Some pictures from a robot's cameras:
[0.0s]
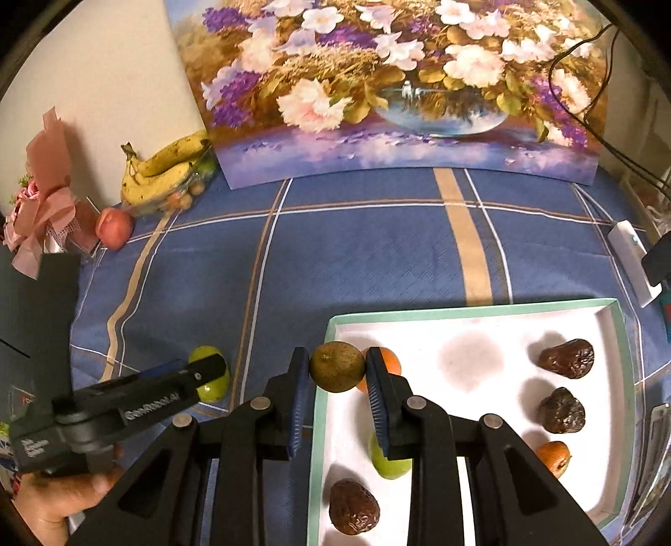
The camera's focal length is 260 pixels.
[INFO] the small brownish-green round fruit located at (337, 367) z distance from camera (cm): 11.0
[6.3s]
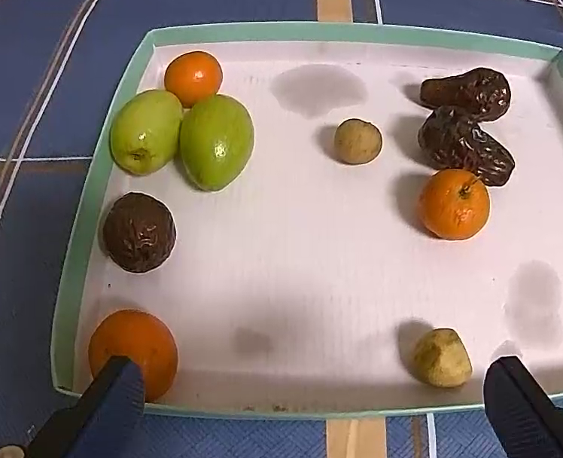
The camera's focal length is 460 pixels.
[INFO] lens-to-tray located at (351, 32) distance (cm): 27.5
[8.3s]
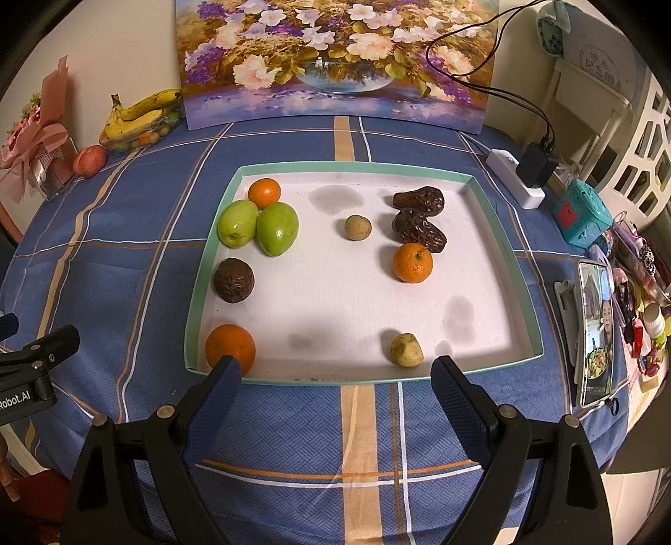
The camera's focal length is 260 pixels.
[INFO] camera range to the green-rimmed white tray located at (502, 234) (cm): 22.7
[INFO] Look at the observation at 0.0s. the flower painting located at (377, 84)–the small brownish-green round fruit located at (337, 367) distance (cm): 28.5
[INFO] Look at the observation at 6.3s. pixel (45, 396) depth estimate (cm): 18.7
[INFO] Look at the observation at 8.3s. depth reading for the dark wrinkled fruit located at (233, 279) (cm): 18.9
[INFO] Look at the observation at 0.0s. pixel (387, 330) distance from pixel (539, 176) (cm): 32.0
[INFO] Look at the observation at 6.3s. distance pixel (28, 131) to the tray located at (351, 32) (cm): 22.4
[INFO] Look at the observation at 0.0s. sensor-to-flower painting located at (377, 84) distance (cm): 21.7
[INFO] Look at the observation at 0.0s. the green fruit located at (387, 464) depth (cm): 13.1
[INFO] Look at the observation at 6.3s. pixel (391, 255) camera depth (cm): 21.9
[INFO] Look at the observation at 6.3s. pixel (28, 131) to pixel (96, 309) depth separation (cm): 6.9
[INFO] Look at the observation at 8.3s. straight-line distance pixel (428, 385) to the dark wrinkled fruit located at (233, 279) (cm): 17.3
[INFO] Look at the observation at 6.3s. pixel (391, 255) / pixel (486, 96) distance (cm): 11.3
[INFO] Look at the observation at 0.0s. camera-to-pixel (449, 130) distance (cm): 24.3
